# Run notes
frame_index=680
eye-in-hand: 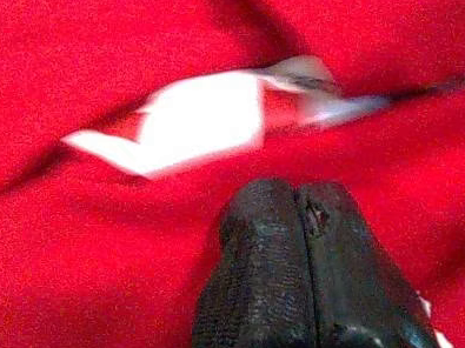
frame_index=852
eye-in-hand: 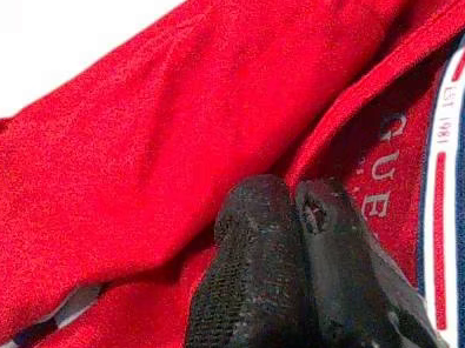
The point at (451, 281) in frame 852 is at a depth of 9.9 cm.
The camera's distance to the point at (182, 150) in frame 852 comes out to 12.9 cm.
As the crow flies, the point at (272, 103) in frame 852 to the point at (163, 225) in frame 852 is 4.3 cm.
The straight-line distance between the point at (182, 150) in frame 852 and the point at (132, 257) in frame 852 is 3.2 cm.
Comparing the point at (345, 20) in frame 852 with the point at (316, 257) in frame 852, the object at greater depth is the point at (345, 20) in frame 852.
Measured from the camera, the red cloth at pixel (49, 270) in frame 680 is 9.3 cm away.
